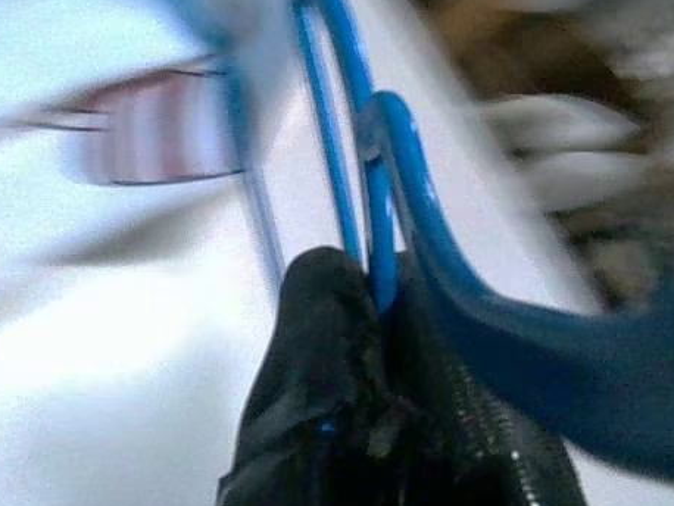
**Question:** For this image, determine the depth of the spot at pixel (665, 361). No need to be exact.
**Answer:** It's roughly 63mm from the lens.

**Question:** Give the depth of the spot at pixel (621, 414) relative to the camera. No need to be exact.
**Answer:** The camera is 63mm from the spot at pixel (621, 414).

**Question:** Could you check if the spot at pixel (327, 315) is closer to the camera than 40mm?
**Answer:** No

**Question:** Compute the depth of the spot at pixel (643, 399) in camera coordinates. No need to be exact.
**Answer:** Around 63mm.

